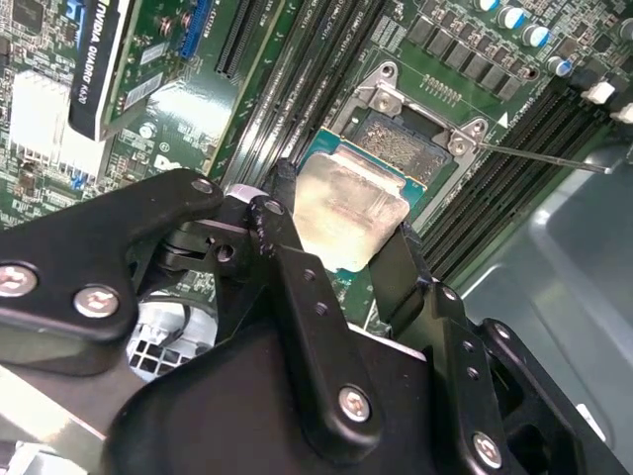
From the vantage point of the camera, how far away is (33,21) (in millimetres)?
173

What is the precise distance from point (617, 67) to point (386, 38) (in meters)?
0.111

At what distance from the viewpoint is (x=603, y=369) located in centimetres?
16.2

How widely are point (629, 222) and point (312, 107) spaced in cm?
15.8

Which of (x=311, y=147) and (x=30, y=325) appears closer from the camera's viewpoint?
(x=30, y=325)

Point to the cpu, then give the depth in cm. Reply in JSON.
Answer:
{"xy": [346, 213], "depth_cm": 14.4}

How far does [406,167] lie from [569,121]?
0.270 feet

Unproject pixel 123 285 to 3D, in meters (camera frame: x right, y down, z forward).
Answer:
(-0.032, 0.008, 0.065)

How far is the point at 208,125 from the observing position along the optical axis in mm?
200

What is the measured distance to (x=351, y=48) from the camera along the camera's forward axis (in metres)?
0.179

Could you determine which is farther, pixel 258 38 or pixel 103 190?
pixel 103 190

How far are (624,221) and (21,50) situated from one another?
0.292m

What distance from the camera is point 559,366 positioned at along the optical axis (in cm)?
17.9

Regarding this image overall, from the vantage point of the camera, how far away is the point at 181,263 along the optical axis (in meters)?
0.099

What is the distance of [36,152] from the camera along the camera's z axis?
205 millimetres

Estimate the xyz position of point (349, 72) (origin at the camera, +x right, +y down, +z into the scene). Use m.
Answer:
(0.017, -0.077, 0.185)

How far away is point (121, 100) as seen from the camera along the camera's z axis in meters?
0.129

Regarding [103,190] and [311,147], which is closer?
[311,147]
